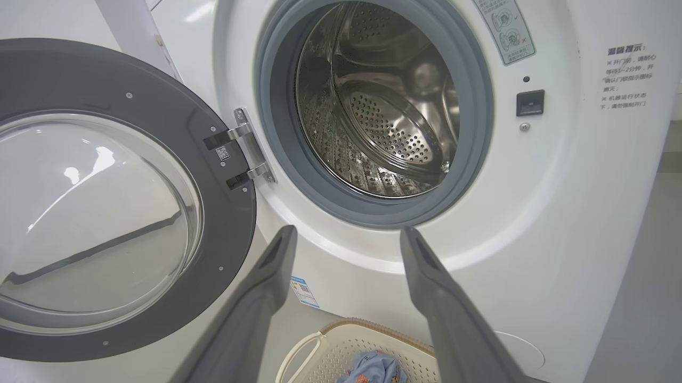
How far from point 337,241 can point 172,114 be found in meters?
0.321

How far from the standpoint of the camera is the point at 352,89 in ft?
2.052

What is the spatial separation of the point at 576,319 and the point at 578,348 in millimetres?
56

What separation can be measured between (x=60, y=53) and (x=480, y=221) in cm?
53.6

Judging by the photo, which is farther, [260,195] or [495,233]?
[260,195]

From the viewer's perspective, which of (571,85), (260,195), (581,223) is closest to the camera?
(571,85)

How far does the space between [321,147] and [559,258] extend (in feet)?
1.520

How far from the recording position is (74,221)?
1.100ft

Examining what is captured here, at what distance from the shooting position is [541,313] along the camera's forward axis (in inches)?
12.62

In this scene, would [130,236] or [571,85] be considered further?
[130,236]

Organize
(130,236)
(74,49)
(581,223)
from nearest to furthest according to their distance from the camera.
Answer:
(581,223), (74,49), (130,236)

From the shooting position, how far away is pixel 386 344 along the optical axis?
42.2 cm

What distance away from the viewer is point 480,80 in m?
0.239

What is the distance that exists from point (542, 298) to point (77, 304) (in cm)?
62.0

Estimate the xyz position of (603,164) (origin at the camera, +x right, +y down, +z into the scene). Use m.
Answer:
(0.222, -0.023, 0.211)

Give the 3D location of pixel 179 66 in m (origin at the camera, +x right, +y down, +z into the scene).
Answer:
(-0.254, -0.202, 0.416)

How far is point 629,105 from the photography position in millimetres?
184

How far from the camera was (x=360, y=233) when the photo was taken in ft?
1.430

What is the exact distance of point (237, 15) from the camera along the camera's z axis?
34.0cm

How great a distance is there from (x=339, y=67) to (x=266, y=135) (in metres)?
0.295

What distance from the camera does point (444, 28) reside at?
0.232 metres

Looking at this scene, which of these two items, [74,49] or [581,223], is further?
[74,49]

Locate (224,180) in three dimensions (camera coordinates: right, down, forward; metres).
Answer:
(-0.183, -0.018, 0.421)
